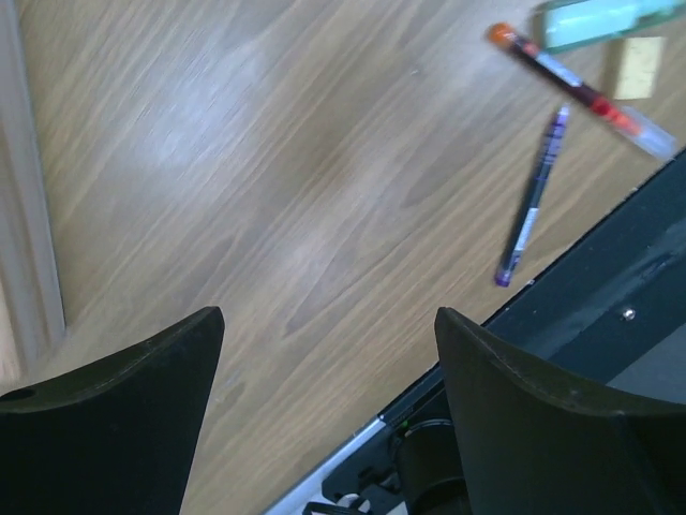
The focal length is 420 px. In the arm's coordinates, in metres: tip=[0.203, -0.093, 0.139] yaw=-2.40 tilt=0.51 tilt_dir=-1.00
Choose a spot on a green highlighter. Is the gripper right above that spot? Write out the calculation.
Green highlighter: at (568, 24)
Spot straight below the gripper: (316, 220)
Offset right in the picture ≈ 0.137 m
Offset up in the picture ≈ 0.111 m
Picture right, in the arm's axes = (cos(yaw), sin(yaw)) = (cos(-2.40), sin(-2.40)) = (-0.737, -0.675)
Picture up, in the arm's axes = (-sin(yaw), cos(yaw)) = (0.675, -0.737)
Move = offset right × picture right + offset up × picture up = 0.137 × (-0.737, -0.675) + 0.111 × (0.675, -0.737) = (-0.026, -0.174) m
New position = tip + move = (0.203, -0.093) + (-0.026, -0.174) = (0.177, -0.267) m
Length of the move = √((-0.026)² + (-0.174)²) = 0.176 m
Lined up (within 0.02 m)? 0.176 ≥ 0.02, so no
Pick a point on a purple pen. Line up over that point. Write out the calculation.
Purple pen: at (551, 145)
Spot straight below the gripper: (316, 220)
Offset right in the picture ≈ 0.144 m
Offset up in the picture ≈ 0.046 m
Picture right, in the arm's axes = (cos(yaw), sin(yaw)) = (cos(-2.40), sin(-2.40)) = (-0.737, -0.675)
Picture up, in the arm's axes = (-sin(yaw), cos(yaw)) = (0.675, -0.737)
Move = offset right × picture right + offset up × picture up = 0.144 × (-0.737, -0.675) + 0.046 × (0.675, -0.737) = (-0.075, -0.131) m
New position = tip + move = (0.203, -0.093) + (-0.075, -0.131) = (0.128, -0.224) m
Length of the move = √((-0.075)² + (-0.131)²) = 0.151 m
Already lined up (within 0.02 m)? 0.151 ≥ 0.02, so no
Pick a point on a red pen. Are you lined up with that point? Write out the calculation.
Red pen: at (646, 134)
Spot straight below the gripper: (316, 220)
Offset right in the picture ≈ 0.207 m
Offset up in the picture ≈ 0.052 m
Picture right, in the arm's axes = (cos(yaw), sin(yaw)) = (cos(-2.40), sin(-2.40)) = (-0.737, -0.675)
Picture up, in the arm's axes = (-sin(yaw), cos(yaw)) = (0.675, -0.737)
Move = offset right × picture right + offset up × picture up = 0.207 × (-0.737, -0.675) + 0.052 × (0.675, -0.737) = (-0.117, -0.178) m
New position = tip + move = (0.203, -0.093) + (-0.117, -0.178) = (0.086, -0.271) m
Length of the move = √((-0.117)² + (-0.178)²) = 0.213 m
Lined up (within 0.02 m)? 0.213 ≥ 0.02, so no
